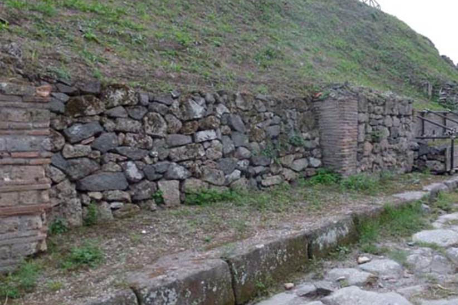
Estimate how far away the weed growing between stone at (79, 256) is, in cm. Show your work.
Edge pixels: (60, 262), (102, 252)
Physical span ~ 31.9 cm
Span in pixels = sqrt((102 - 60)**2 + (262 - 252)**2) = 43 px
Focal length ~ 430 px
Distance from the camera = focal length * physical span / span in pixels = 430 * 31.9 / 43 = 319.0 cm
